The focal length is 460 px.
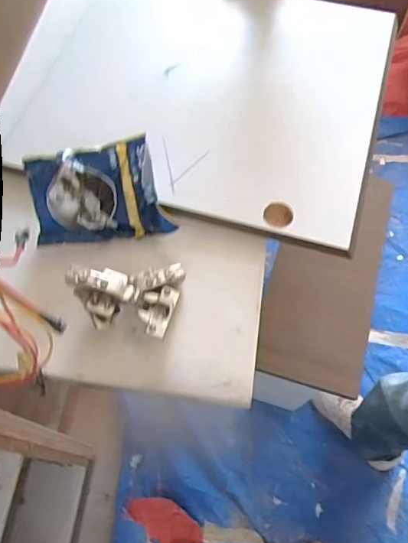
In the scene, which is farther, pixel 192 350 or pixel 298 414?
pixel 298 414

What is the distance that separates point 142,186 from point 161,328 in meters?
0.180

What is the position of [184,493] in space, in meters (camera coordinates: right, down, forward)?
(-0.049, 0.547, 1.135)

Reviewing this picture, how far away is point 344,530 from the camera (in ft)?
3.592

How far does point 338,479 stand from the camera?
114.4cm

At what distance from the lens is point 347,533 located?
3.580 feet

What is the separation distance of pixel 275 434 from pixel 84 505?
1.672ft

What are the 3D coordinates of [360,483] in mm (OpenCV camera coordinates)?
(384, 521, 1135)

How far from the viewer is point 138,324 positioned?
1.630 feet

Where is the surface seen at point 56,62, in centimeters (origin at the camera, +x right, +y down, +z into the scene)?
(-26.7, -37.8, 82.9)

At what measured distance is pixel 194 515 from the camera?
43.77 inches

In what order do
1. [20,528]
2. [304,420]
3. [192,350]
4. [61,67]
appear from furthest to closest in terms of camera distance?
[304,420] > [20,528] > [61,67] > [192,350]

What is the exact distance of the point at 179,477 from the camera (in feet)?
3.789

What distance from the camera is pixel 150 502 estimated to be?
110.2cm

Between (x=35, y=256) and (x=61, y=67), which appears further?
(x=61, y=67)

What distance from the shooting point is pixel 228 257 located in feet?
1.791

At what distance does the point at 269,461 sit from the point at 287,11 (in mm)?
998

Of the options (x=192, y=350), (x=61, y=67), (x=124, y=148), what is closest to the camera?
(x=192, y=350)

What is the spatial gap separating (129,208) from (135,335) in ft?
0.501

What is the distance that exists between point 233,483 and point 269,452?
0.390ft

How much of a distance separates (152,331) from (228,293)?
0.101 meters

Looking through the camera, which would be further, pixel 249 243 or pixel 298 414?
pixel 298 414

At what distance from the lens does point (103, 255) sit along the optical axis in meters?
0.555
